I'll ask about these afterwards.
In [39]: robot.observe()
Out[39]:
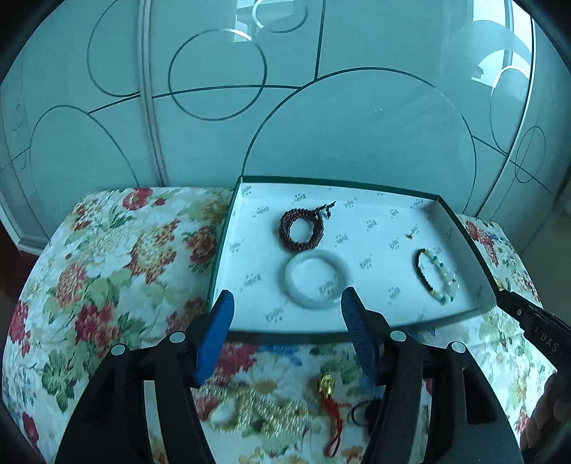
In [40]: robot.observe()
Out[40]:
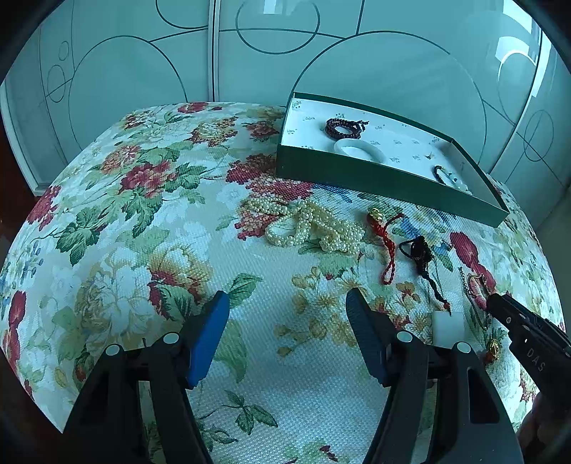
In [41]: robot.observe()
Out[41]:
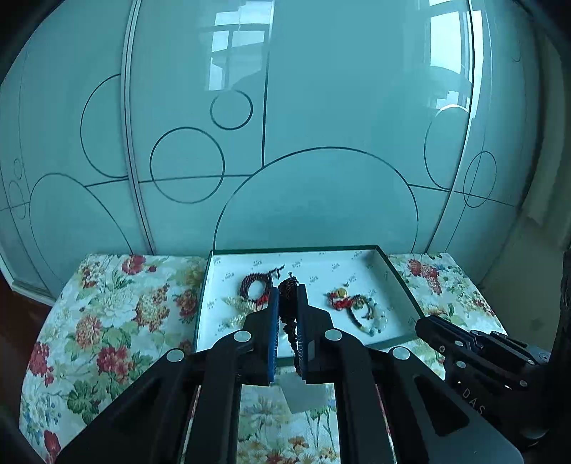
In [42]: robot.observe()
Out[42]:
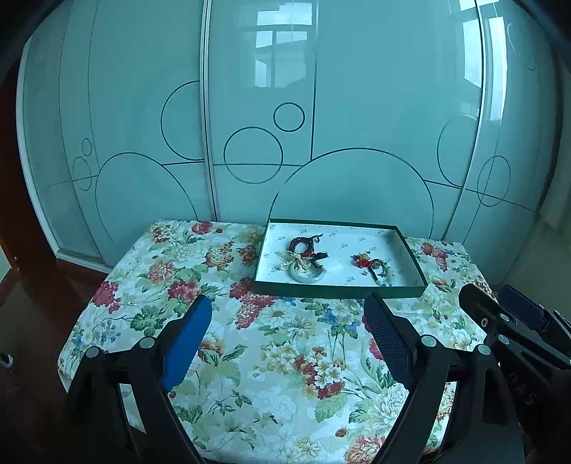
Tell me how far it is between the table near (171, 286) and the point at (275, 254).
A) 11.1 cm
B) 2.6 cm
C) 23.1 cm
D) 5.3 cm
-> C)
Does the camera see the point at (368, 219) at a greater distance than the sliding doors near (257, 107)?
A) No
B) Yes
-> B)
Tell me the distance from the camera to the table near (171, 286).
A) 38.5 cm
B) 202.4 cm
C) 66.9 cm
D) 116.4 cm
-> A)
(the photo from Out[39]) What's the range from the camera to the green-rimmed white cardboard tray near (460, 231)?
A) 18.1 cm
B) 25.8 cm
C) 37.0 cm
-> B)
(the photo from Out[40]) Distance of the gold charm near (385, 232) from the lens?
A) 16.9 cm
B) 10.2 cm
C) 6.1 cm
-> A)
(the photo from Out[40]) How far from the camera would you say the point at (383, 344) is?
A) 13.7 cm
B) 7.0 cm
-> B)
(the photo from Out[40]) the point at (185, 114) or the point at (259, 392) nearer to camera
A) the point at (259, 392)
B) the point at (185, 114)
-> A)
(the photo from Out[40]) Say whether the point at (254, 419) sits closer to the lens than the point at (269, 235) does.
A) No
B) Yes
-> B)
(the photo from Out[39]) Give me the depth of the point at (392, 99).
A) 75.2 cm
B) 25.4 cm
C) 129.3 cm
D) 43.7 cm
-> B)
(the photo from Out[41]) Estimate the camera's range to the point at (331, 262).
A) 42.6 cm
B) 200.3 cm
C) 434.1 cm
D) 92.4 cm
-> A)
